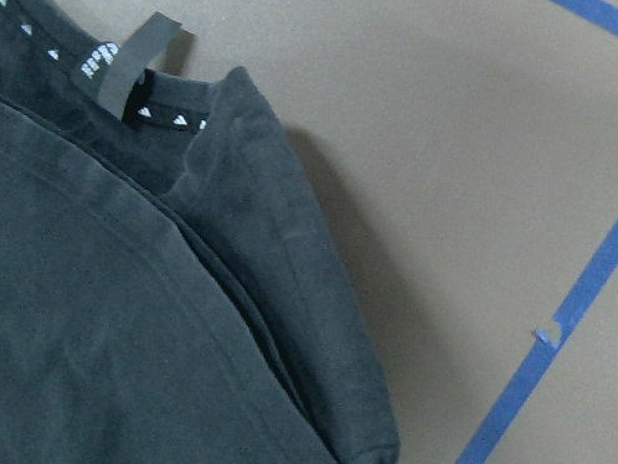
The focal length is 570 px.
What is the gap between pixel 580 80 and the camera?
0.234 meters

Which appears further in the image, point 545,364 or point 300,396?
point 545,364

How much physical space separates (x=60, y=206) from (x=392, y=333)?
15.7 centimetres

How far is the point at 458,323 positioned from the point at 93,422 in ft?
0.525

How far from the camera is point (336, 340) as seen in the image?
197 mm

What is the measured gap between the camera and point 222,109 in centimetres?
22.6

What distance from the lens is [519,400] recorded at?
0.799 ft

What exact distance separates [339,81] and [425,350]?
0.125m

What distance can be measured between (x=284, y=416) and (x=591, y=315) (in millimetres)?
133

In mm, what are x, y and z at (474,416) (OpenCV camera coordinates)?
(71, 79, 248)

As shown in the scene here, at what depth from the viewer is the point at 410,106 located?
0.814 ft

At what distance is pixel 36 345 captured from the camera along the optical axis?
257mm

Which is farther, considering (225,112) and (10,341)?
(10,341)

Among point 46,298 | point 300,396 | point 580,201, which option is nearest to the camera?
point 300,396

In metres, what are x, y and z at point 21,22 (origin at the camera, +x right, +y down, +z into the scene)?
(-0.134, -0.097, 0.266)

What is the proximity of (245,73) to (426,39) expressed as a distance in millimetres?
82

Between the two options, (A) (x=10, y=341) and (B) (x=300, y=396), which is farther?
(A) (x=10, y=341)

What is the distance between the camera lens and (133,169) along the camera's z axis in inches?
10.14

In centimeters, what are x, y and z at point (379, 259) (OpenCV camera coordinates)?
(3.1, 1.2, 25.3)

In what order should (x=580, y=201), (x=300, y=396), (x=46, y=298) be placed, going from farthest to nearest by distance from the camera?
1. (x=46, y=298)
2. (x=580, y=201)
3. (x=300, y=396)

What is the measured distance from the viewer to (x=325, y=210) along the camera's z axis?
258 millimetres

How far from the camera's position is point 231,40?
10.35 inches
